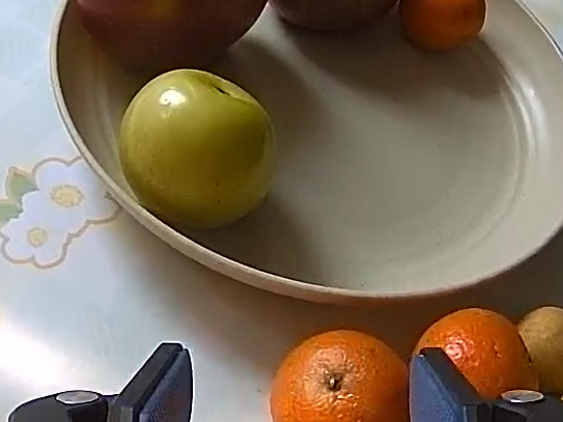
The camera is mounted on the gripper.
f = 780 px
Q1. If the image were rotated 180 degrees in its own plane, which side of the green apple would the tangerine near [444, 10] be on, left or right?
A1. Left.

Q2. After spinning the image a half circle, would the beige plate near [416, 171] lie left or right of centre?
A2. Left.

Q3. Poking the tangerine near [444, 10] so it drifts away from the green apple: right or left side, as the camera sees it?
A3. Left.

